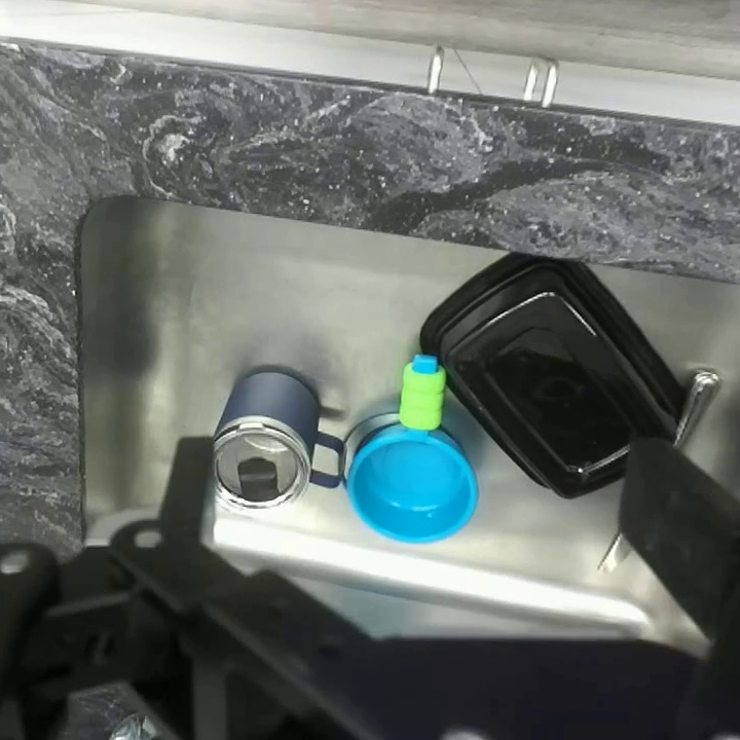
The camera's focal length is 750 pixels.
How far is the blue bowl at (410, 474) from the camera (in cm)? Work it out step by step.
Actual size ≈ 12.0 cm
Edges: (348, 475), (477, 493)
Apparent size = √((477 - 348)² + (493 - 475)²) = 130 px
Depth = focal length × actual size / apparent size = 750 × 12.0 / 130 = 69.2 cm
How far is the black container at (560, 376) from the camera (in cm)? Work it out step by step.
Actual size ≈ 14.5 cm
Edges: (484, 427), (627, 314)
Apparent size = √((627 - 484)² + (427 - 314)²) = 182 px
Depth = focal length × actual size / apparent size = 750 × 14.5 / 182 = 59.8 cm
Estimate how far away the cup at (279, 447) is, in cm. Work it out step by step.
Actual size ≈ 12.1 cm
Edges: (279, 372), (279, 505)
Apparent size = 505 - 372 = 133 px
Depth = focal length × actual size / apparent size = 750 × 12.1 / 133 = 68.2 cm
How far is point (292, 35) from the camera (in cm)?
50.1
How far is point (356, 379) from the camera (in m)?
0.696
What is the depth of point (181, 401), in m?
0.738
